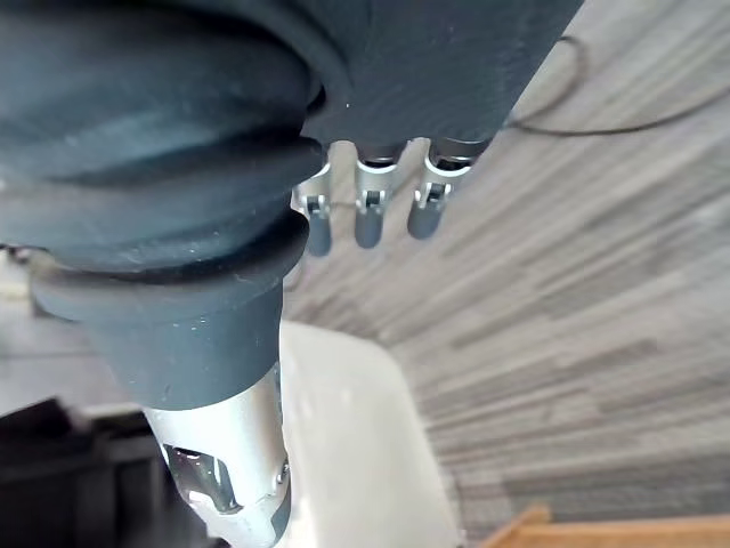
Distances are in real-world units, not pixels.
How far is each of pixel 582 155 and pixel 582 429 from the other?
0.47 metres

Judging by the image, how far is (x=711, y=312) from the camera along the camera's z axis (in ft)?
1.53

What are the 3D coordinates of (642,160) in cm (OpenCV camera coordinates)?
(44.8, -19.9, 53.3)

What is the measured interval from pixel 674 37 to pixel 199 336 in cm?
77.3

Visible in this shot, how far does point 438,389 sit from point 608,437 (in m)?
0.34

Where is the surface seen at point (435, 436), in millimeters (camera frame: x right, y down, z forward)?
(190, 356, 824)

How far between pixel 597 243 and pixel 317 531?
644mm

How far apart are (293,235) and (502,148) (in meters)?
0.78

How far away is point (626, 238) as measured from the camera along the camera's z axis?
0.55 meters

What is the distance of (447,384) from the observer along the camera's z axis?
0.81 meters

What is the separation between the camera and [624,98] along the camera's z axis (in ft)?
1.81

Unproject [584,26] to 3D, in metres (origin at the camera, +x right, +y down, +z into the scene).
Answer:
(0.403, -0.460, 0.597)

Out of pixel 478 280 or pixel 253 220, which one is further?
pixel 478 280

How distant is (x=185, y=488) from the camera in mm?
103

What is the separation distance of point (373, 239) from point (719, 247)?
55.7cm

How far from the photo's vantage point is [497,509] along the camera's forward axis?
697mm

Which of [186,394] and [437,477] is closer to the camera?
[186,394]

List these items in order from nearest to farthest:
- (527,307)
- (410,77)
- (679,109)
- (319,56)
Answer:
(319,56) → (410,77) → (679,109) → (527,307)

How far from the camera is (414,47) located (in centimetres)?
6.1

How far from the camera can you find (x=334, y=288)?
3.906ft

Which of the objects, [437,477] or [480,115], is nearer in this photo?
[480,115]

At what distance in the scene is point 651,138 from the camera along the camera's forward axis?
20.64 inches

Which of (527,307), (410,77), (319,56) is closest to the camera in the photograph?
(319,56)
